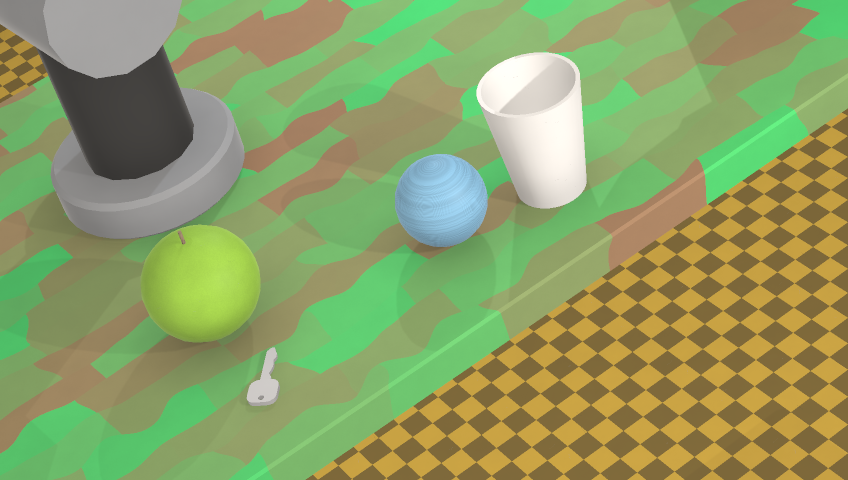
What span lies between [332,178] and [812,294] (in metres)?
1.223

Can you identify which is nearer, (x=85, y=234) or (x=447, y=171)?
(x=447, y=171)

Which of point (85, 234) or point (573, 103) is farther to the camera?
point (85, 234)

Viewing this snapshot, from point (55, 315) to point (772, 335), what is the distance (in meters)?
1.295

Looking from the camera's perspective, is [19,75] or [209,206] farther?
[19,75]

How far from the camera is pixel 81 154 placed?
1414 millimetres

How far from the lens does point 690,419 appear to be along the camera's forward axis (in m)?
2.338

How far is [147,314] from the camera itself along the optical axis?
4.304ft

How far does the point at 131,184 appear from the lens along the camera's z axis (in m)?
1.371

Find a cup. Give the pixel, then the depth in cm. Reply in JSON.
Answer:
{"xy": [540, 137], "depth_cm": 124.8}

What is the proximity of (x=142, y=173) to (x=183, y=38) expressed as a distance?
0.229m

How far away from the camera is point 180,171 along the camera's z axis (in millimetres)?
1369

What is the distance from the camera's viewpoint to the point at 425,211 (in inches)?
49.33

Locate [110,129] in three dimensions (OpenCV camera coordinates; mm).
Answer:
(-225, -79, 1346)

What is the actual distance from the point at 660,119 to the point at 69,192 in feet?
1.431

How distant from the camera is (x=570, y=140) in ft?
4.143

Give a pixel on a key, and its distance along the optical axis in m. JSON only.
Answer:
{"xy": [265, 383], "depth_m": 1.228}

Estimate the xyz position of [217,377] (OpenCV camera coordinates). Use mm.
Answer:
(-138, 92, 1247)

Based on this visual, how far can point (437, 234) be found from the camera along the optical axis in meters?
1.260
